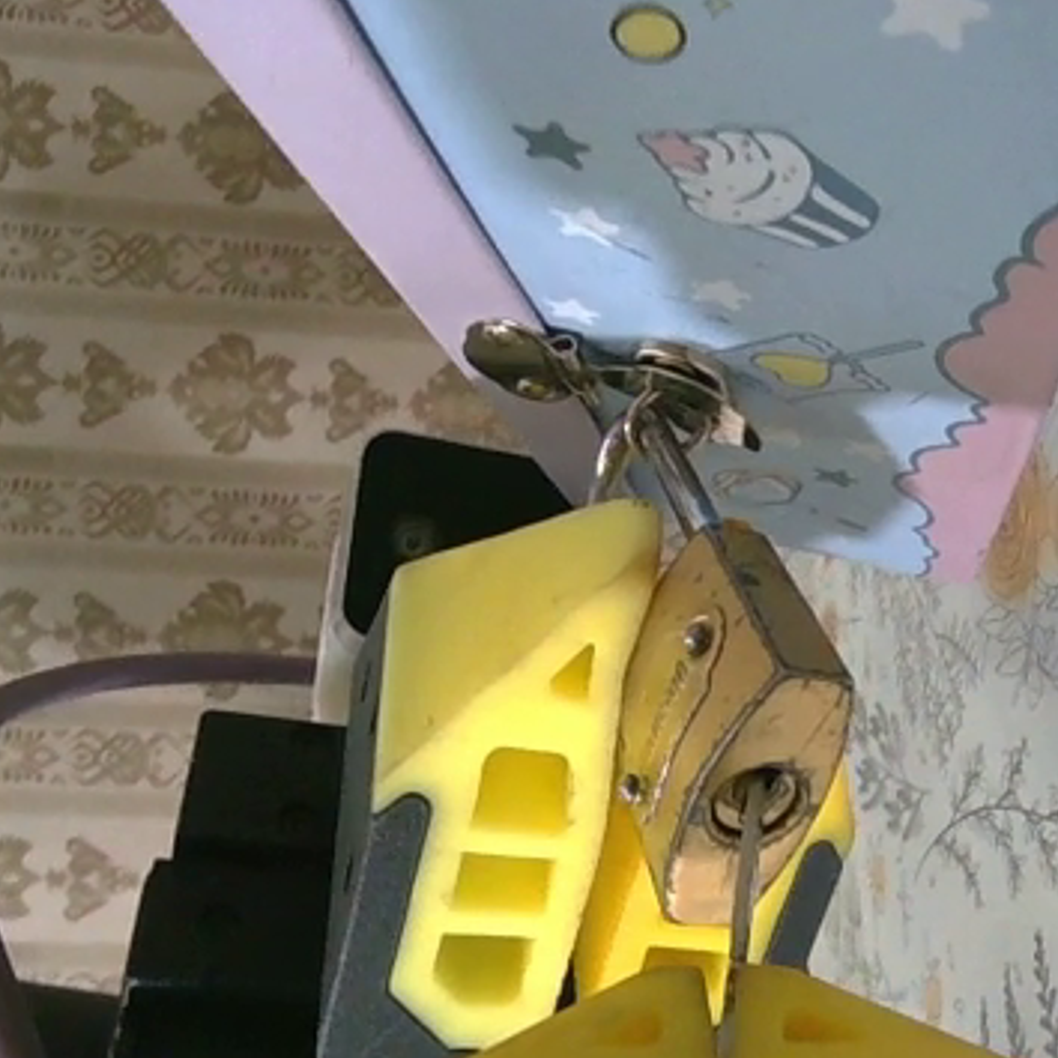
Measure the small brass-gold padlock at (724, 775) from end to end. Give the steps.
Physical span: about 3.9 cm
Opposite edges: (702, 922), (762, 535)
Span in pixels = sqrt((762 - 702)^2 + (922 - 535)^2) = 392 px
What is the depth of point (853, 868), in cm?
39.1
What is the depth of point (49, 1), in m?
0.641
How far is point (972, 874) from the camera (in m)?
0.282
